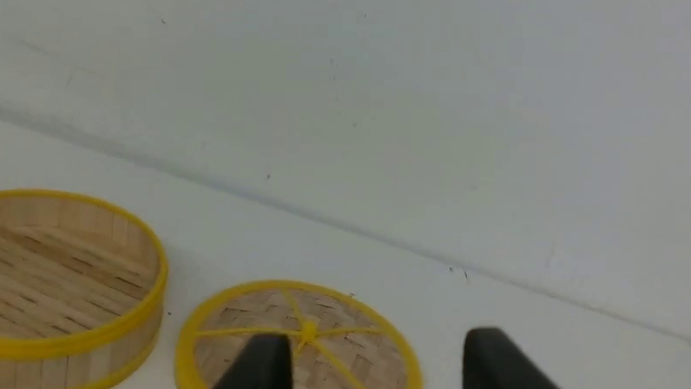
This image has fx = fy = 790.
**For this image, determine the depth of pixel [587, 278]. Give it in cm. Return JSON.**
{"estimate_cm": 90.7}

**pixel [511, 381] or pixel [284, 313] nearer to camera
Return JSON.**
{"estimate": "pixel [511, 381]"}

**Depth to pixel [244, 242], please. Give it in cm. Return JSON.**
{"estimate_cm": 89.1}

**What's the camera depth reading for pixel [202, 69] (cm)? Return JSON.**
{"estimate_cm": 91.9}

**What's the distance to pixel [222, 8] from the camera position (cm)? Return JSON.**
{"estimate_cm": 88.1}

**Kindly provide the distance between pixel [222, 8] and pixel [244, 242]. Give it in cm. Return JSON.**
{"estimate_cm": 26.5}

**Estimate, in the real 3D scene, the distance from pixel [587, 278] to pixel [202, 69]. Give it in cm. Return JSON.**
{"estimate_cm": 50.7}

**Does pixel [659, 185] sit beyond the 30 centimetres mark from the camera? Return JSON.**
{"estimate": true}

